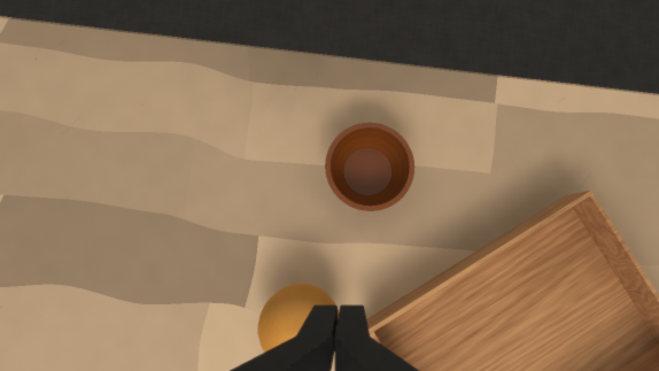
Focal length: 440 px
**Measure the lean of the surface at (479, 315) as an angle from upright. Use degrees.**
90

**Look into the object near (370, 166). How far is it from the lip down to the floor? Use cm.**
1.9

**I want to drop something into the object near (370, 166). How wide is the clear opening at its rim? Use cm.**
4.5

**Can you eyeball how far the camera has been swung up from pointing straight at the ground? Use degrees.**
7

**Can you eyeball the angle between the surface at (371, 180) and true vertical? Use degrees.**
90

